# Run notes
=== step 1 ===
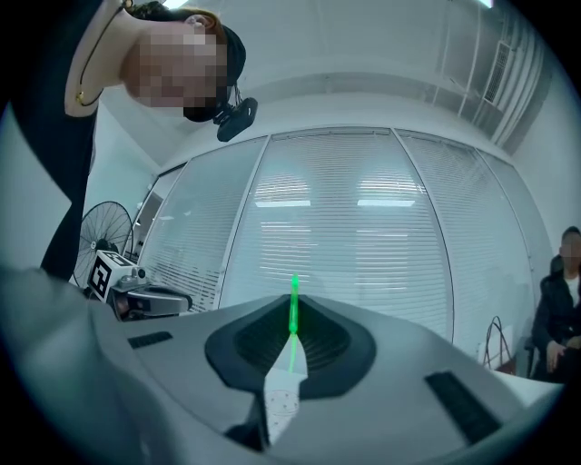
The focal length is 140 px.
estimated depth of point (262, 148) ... 1.015 meters
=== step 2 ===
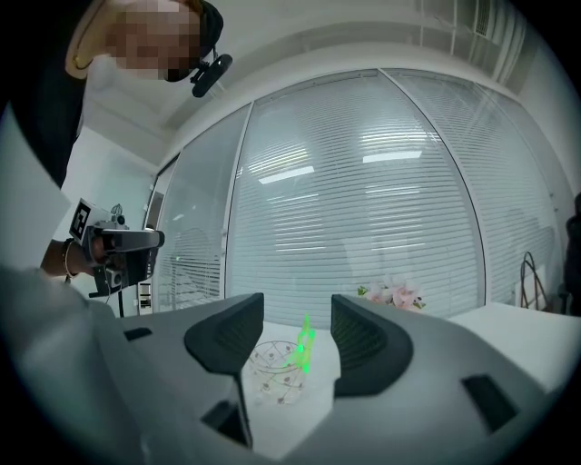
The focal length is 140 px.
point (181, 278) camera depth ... 0.728 meters
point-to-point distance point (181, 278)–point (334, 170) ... 1.090 meters
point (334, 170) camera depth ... 0.539 meters
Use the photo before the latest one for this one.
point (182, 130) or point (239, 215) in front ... point (239, 215)
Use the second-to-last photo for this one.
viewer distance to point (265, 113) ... 1.397 meters
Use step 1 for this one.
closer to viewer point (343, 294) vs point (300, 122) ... point (343, 294)
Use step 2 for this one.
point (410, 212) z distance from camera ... 0.402 meters
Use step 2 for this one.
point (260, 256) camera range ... 0.565 meters
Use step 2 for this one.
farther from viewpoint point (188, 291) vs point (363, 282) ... point (188, 291)
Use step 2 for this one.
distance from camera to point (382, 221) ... 0.435 meters
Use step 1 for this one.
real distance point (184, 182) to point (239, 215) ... 0.936 meters
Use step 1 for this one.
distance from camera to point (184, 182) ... 1.122 meters
